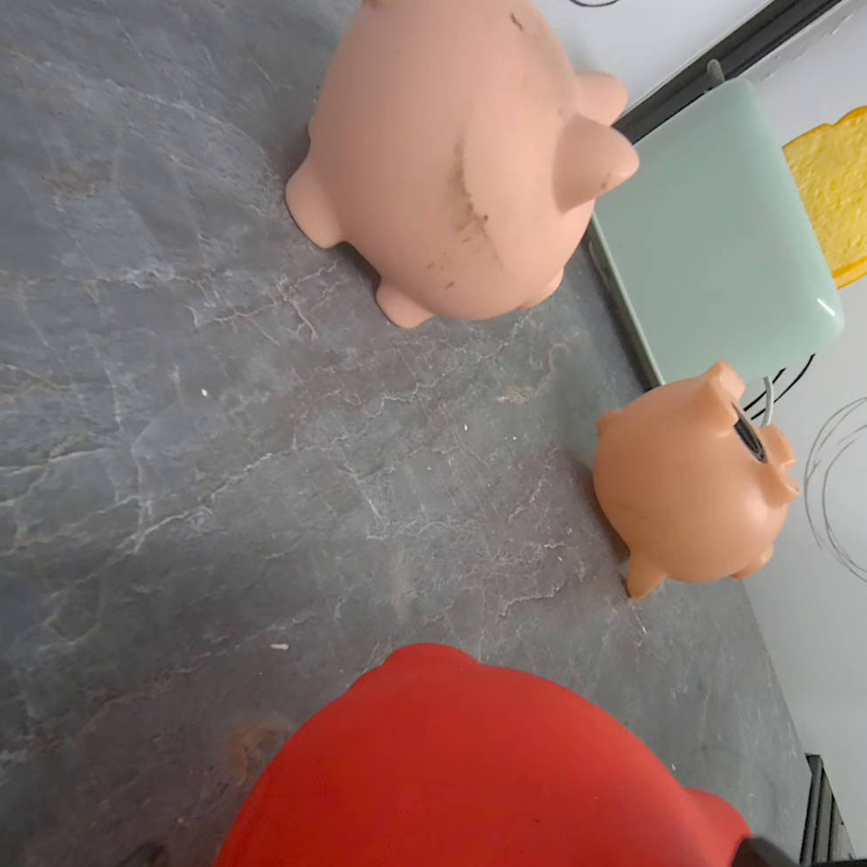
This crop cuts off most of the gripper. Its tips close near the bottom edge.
> Robot, how far forward along the gripper's pointing direction is the pale pink piggy bank at (468, 150) from your fingertips?
a) 16.3 cm
b) 42.7 cm
c) 26.4 cm
d) 10.1 cm
a)
> What planar nudge makes the fingers point straight at the pale pink piggy bank at (468, 150)?
a) 0.7 cm right, 10.0 cm down
b) 0.7 cm right, 10.0 cm up
b)
